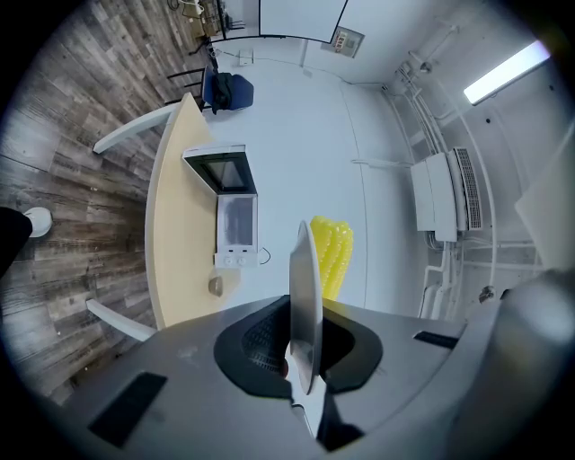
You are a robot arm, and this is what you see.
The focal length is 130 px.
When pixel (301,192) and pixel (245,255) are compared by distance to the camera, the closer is pixel (245,255).
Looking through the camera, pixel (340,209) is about 1.4 metres away.
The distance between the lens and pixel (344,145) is 1.4 metres.
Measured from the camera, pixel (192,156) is 0.4 metres away.
